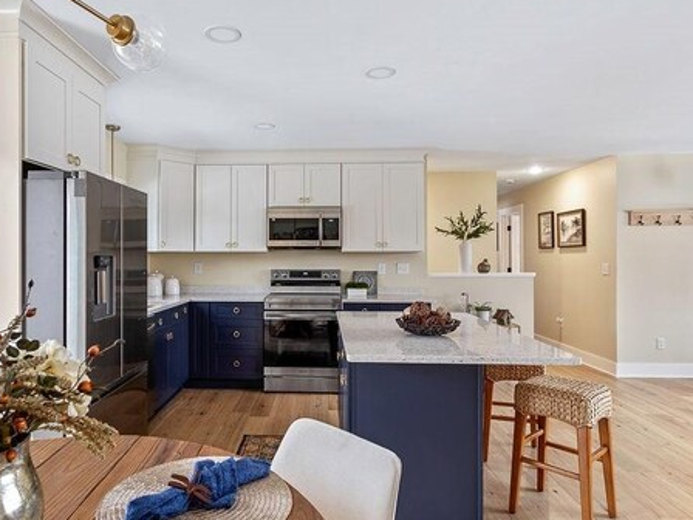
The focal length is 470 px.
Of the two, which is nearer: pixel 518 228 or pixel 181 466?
pixel 181 466

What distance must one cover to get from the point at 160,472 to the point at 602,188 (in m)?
5.55

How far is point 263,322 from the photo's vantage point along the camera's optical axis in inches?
170

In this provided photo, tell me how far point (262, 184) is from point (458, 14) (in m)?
2.90

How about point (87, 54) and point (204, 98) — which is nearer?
point (87, 54)

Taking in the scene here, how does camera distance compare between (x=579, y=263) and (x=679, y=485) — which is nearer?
(x=679, y=485)

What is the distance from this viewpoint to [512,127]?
4.06 meters

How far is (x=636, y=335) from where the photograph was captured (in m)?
5.21

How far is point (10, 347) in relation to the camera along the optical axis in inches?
26.5

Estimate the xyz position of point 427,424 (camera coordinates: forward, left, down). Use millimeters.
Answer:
(2153, -353, 737)

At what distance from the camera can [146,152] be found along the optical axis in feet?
14.5

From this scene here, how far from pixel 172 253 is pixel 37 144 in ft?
9.37

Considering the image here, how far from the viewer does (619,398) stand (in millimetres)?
4389

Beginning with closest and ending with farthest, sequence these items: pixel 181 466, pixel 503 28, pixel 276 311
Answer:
1. pixel 181 466
2. pixel 503 28
3. pixel 276 311

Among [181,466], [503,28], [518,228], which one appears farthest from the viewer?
[518,228]

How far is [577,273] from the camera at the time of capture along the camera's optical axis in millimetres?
5923

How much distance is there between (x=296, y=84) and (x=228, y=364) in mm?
2640

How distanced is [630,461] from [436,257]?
3761 mm

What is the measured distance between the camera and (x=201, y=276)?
4.93 m

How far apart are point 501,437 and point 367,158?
2.77 metres

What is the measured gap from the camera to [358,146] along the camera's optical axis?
15.1ft

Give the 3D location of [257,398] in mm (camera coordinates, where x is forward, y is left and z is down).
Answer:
(4120, 804, 1232)

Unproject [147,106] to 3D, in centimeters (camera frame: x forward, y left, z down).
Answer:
(327, 145, -112)
